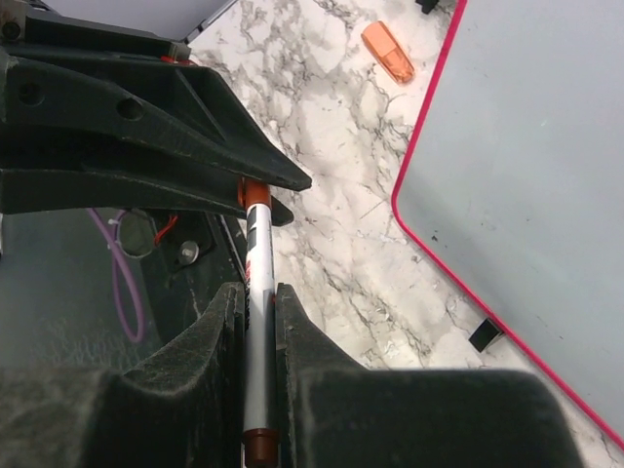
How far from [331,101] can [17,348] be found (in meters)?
0.57

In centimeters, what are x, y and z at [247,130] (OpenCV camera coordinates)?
(-3.1, -4.9, 19.8)

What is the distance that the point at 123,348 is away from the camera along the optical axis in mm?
501

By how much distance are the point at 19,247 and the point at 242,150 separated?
666mm

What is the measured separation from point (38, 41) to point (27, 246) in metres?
0.62

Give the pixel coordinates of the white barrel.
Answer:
(258,323)

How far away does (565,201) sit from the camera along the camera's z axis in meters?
0.24

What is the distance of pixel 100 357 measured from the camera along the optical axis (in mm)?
514

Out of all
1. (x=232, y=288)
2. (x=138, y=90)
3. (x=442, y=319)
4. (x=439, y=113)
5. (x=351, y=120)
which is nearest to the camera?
(x=232, y=288)

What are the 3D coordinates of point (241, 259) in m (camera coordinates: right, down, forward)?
(-0.080, 0.029, 0.473)

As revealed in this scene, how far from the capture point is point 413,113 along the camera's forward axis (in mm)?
432

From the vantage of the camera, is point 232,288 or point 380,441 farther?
point 232,288

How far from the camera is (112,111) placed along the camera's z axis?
15.0 centimetres

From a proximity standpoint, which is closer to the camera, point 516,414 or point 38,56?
point 516,414

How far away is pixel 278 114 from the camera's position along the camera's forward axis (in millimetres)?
507

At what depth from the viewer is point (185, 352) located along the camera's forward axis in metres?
0.08

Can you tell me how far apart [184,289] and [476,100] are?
365mm

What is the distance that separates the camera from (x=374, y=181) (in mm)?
428
